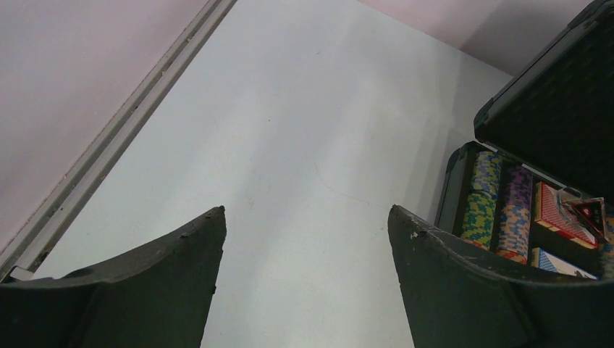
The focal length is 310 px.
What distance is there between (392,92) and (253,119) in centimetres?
24.3

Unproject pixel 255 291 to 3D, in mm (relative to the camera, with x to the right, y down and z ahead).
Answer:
(-63, 136, 360)

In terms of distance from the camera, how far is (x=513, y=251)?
1.260ft

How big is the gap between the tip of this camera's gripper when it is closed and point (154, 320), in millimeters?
81

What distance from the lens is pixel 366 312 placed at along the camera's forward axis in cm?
38.0

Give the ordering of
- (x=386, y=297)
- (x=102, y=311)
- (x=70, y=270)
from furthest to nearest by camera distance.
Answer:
1. (x=386, y=297)
2. (x=70, y=270)
3. (x=102, y=311)

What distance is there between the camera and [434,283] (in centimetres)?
9.4

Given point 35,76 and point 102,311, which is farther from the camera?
point 35,76

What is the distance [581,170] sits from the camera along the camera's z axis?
456 millimetres

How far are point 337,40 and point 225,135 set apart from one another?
0.27 meters

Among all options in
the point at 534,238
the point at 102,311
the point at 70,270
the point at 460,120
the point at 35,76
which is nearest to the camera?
the point at 102,311

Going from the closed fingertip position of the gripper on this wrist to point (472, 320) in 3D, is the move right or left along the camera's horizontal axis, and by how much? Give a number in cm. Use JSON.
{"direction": "right", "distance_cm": 4.0}

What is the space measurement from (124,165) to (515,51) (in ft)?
2.32

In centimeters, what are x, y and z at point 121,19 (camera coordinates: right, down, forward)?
(-23.2, -19.1, 38.0)

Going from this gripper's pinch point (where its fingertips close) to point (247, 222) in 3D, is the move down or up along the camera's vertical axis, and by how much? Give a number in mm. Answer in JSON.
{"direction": "down", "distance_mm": 41}

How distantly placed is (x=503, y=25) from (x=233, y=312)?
657 mm

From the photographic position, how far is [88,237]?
13.45 inches

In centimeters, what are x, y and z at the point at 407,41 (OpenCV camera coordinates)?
(18.5, -25.1, 58.7)

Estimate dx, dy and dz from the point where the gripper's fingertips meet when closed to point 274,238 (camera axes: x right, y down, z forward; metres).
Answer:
(-0.042, 0.060, 0.240)

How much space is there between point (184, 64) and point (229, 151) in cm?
16.0

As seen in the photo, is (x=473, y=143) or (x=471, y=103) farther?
(x=471, y=103)

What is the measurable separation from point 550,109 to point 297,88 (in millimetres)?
344

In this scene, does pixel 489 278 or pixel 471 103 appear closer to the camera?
pixel 489 278

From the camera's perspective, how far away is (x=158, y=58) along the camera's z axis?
471 millimetres

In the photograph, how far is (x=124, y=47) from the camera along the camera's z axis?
40.1cm

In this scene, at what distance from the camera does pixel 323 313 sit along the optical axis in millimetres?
368

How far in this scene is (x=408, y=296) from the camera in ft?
0.39
